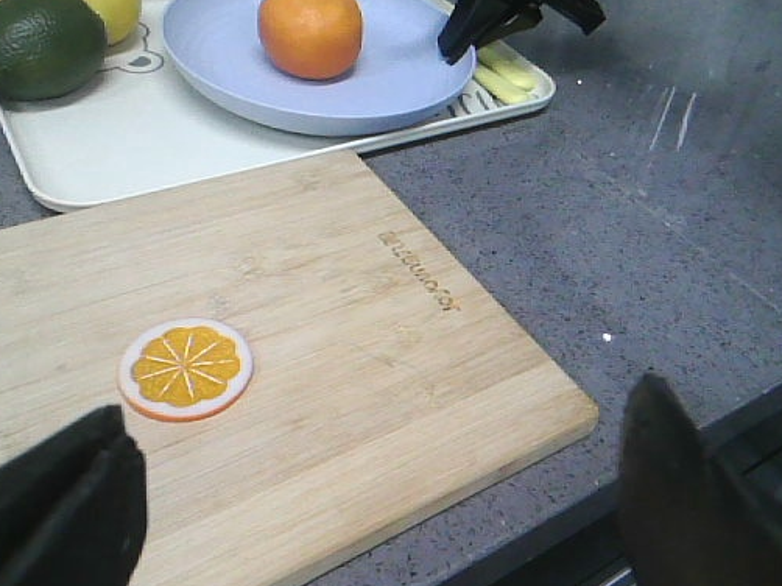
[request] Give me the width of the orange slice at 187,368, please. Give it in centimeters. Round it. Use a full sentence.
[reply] A grasp on the orange slice at 187,368 requires a jaw opening of about 6 centimeters.
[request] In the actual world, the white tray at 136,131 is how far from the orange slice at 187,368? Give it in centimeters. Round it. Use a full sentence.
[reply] The orange slice at 187,368 lies at a distance from the white tray at 136,131 of about 22 centimeters.
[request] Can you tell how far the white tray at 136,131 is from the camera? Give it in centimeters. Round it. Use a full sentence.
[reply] In camera coordinates, the white tray at 136,131 has a depth of 49 centimeters.
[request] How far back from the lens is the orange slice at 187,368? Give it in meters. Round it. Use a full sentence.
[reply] The orange slice at 187,368 appears at a camera distance of 0.34 meters.
